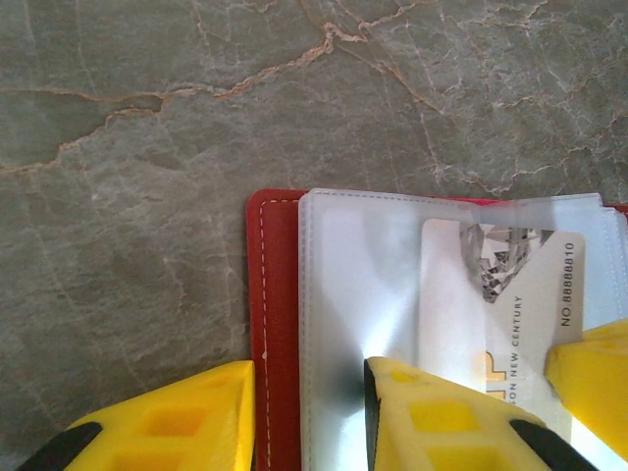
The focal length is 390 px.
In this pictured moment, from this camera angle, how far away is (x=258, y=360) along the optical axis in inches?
3.68

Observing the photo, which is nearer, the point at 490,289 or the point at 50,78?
the point at 50,78

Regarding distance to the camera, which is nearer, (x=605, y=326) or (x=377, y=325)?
(x=377, y=325)

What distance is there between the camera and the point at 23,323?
0.077 meters

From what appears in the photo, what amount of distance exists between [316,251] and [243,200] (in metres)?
0.022

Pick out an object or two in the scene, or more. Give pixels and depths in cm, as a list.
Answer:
- grey marbled table (147,147): 9.0 cm

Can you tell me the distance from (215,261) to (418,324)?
56 millimetres

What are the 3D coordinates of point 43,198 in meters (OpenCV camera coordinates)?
(-0.056, -0.008, 0.081)

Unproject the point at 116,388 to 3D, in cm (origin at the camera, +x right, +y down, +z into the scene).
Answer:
(-4.2, 3.3, 8.3)

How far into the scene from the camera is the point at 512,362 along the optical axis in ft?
0.367

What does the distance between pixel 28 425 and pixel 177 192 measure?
56 millimetres

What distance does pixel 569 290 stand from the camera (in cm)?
11.5

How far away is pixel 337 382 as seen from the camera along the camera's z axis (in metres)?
0.095

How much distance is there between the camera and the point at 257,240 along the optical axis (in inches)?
3.80

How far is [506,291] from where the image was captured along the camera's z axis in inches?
4.44

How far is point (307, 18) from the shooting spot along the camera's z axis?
0.362ft

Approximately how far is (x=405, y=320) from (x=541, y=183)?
0.275 feet

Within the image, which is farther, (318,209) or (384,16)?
(384,16)
